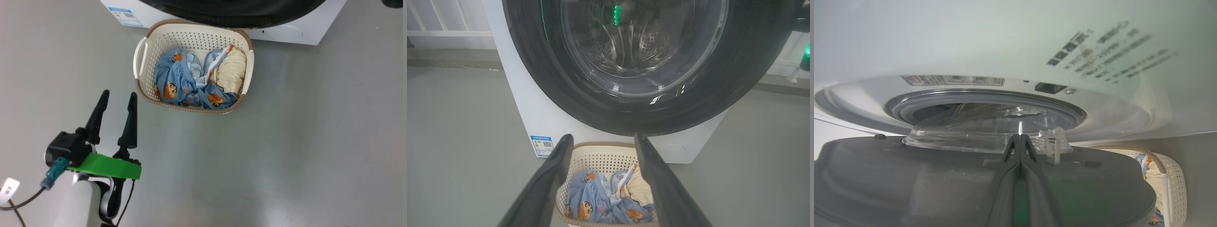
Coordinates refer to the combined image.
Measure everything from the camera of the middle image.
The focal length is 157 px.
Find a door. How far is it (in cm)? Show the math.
Location: (722, 79)
Edge pixels: (526, 68), (768, 68)
Span in the image = 768 − 526 = 242 px
Actual span ≈ 48.9 cm
Depth = focal length × actual span / span in the image = 157 × 48.9 / 242 = 31.7 cm
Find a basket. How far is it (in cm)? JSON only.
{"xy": [602, 160], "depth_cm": 53.2}
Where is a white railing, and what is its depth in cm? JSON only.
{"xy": [439, 32], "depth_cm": 102.1}
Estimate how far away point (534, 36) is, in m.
0.30
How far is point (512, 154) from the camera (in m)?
0.59
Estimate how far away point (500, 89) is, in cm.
96.4
